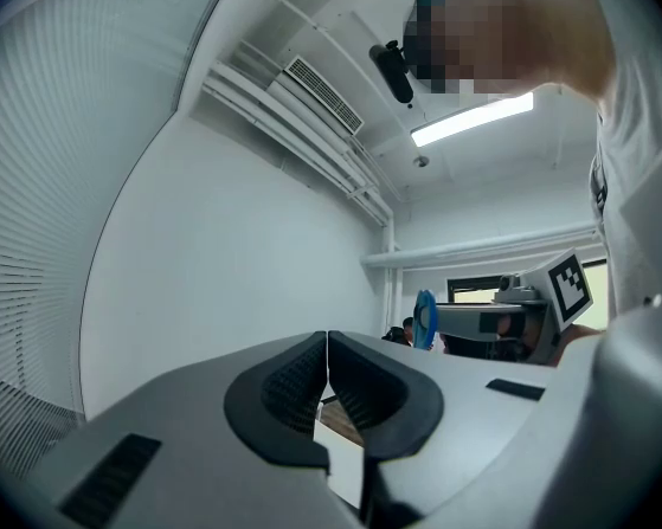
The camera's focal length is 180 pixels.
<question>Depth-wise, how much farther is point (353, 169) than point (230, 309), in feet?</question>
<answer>1.8 feet.</answer>
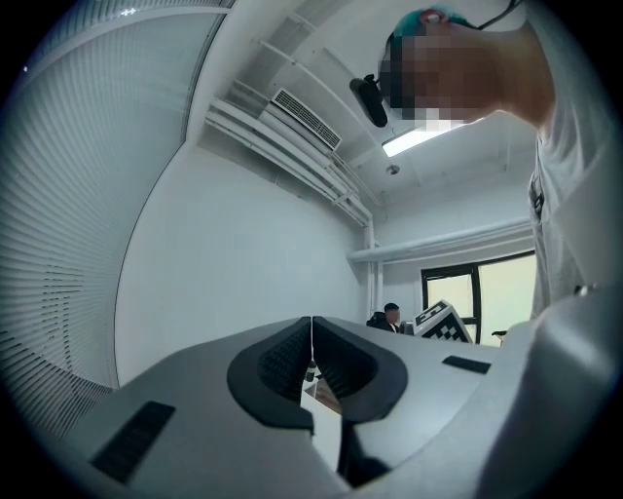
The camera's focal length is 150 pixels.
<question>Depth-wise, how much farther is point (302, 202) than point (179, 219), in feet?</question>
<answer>3.5 feet.</answer>
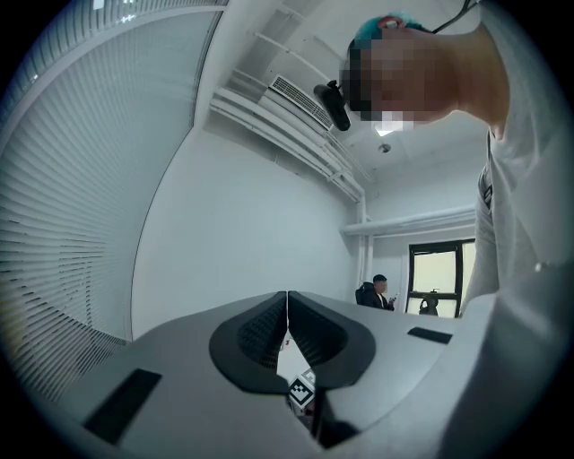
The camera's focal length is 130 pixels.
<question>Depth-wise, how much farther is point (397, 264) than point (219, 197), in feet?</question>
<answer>2.1 feet.</answer>
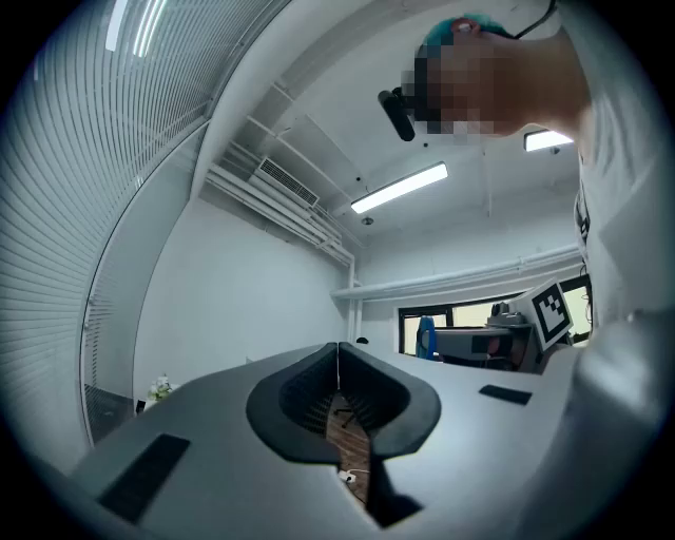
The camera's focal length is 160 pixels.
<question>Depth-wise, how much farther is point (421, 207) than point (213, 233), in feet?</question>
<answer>2.4 feet.</answer>
